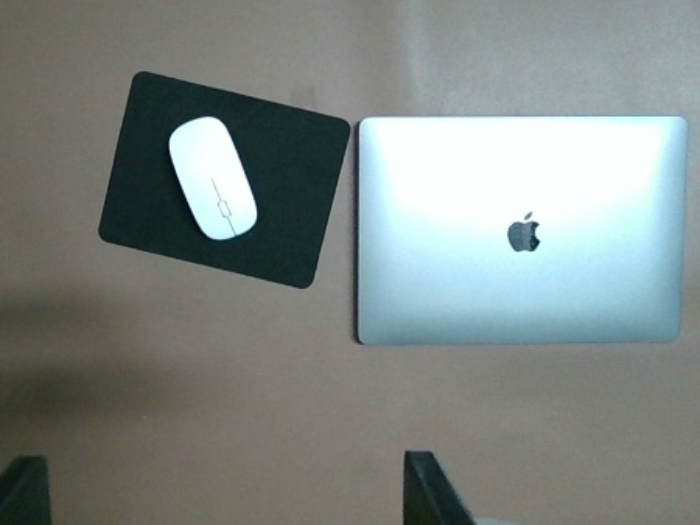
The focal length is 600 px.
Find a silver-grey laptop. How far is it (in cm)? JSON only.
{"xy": [514, 229], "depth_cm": 55.2}
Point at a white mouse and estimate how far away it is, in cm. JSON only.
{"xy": [209, 170], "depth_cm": 53.5}
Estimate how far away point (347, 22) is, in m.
0.547
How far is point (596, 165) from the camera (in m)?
0.549
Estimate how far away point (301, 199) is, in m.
0.558
